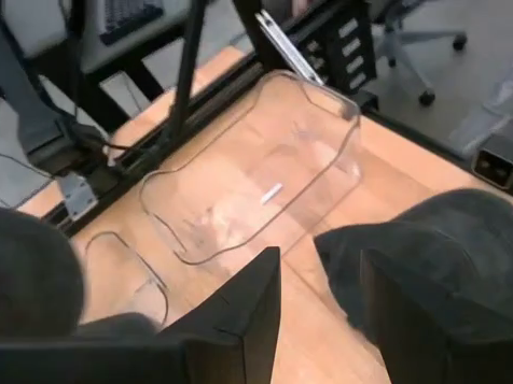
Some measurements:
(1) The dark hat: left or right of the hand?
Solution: Right.
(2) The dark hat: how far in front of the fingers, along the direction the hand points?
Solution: 19.1 cm.
